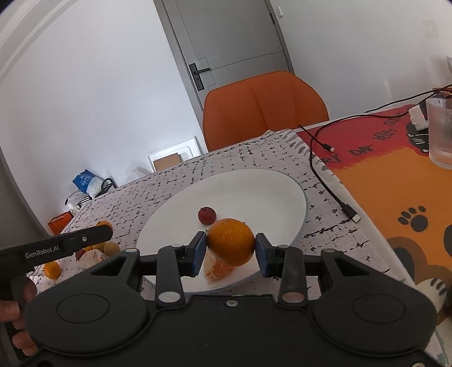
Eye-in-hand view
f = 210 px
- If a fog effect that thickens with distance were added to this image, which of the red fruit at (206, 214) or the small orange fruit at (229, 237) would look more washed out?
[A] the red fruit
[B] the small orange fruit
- A
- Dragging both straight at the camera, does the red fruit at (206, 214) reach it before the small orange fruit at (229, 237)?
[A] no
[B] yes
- A
